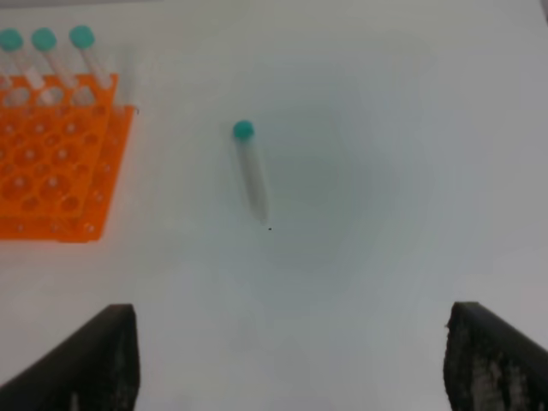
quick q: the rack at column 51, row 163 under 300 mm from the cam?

no

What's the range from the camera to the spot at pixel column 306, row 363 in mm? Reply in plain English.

416 mm.

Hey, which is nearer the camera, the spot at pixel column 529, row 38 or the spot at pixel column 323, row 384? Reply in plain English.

The spot at pixel column 323, row 384 is nearer the lens.

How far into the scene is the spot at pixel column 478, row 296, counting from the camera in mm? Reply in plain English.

Looks like 431 mm.

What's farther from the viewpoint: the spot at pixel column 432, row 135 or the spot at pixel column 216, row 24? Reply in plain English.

It would be the spot at pixel column 216, row 24.

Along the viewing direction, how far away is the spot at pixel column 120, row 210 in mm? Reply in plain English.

It's roughly 507 mm from the lens.

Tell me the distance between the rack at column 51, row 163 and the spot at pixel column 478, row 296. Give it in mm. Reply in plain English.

I'd say 387 mm.

